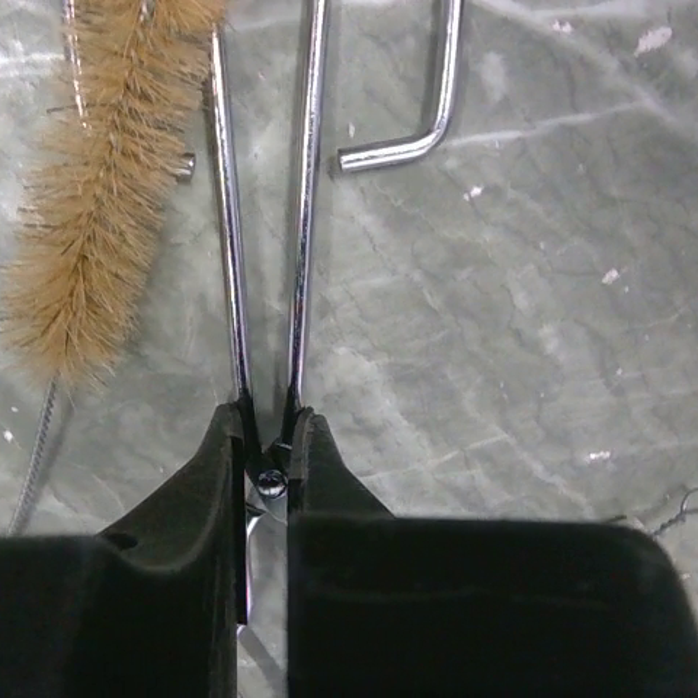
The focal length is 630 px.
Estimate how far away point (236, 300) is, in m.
0.140
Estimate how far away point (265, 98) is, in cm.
12.8
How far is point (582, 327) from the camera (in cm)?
14.8
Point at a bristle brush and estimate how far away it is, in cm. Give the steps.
Pixel: (101, 185)
Edge pixels: (18, 242), (149, 274)
Apparent size = sqrt((149 - 18)**2 + (274 - 242)**2) = 135 px
Actual size ~ 2.9 cm
Depth = focal length * actual size / apparent size = 630 * 2.9 / 135 = 13.5 cm
